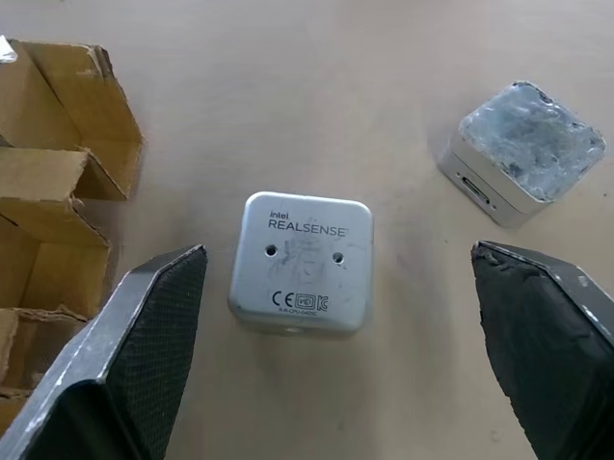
What is the distance between the camera and the point at 187,233?
A: 7.2cm
B: 13.3cm
B
If you stretched a string from the point at 345,273 straight to the point at 495,175, how long would it be?
A: 15.1cm
B: 7.1cm
C: 1.6cm
D: 3.3cm
B
From where this photo was taken, how far away is the point at 495,175?
A: 13.6cm
B: 5.1cm
C: 3.1cm
D: 8.3cm
A
Between the point at 250,282 and the point at 369,191, which is at greater depth?
A: the point at 369,191
B: the point at 250,282
A
Give the 3D distance separating the point at 507,196 and the point at 369,191.
A: 14.3cm
B: 8.4cm
C: 24.2cm
D: 5.0cm
D
